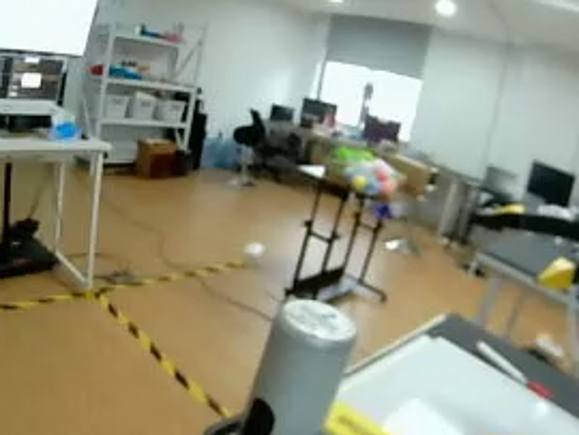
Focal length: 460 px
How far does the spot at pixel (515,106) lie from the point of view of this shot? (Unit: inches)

About 176.0 inches from the camera.

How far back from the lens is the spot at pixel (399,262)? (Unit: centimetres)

The camera is 379.7 centimetres from the spot at pixel (399,262).

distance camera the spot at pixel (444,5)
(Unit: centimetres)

416.1 centimetres, roughly.

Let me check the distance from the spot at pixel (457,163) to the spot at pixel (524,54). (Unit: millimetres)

It comes to 1506 millimetres.

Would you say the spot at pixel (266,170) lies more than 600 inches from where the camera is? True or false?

false

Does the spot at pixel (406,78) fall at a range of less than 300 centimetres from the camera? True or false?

false

